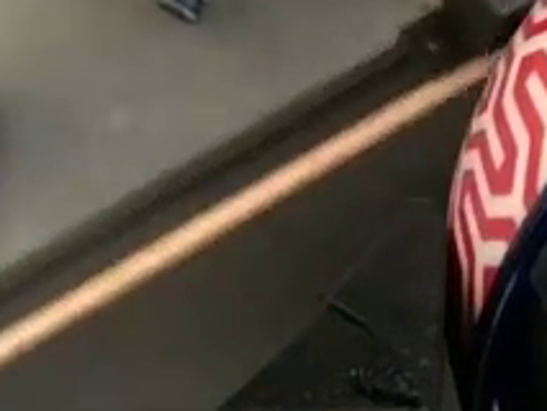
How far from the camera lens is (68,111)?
111.7 cm

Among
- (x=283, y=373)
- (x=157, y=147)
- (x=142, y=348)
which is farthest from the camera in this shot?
(x=157, y=147)

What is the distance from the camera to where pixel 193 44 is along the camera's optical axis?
111.8 cm

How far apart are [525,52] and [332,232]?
0.225m

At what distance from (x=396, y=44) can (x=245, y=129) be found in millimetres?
66

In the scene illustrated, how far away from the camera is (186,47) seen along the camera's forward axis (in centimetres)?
111.8

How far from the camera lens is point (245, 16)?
1.118 metres

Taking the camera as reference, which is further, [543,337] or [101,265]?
[101,265]

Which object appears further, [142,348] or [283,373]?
[142,348]

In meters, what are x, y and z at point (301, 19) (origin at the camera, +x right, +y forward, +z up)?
(0.038, 1.112, 0.249)

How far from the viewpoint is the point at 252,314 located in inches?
12.21

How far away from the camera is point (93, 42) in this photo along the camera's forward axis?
3.700 feet

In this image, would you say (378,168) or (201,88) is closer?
(378,168)

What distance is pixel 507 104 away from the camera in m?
0.087

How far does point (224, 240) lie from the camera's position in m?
0.314

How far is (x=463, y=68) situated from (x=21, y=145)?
2.918 ft

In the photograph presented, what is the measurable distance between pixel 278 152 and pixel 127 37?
857mm

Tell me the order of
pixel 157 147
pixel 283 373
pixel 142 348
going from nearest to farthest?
pixel 283 373 → pixel 142 348 → pixel 157 147

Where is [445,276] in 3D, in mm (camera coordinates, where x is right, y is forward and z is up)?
(17, 84, -7)

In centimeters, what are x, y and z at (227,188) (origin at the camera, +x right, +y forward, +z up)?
(-1.6, 31.6, 0.7)

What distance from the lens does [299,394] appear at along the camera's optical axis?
0.208 ft

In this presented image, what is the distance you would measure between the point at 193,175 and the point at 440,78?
0.099 metres

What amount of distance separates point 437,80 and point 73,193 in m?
0.847
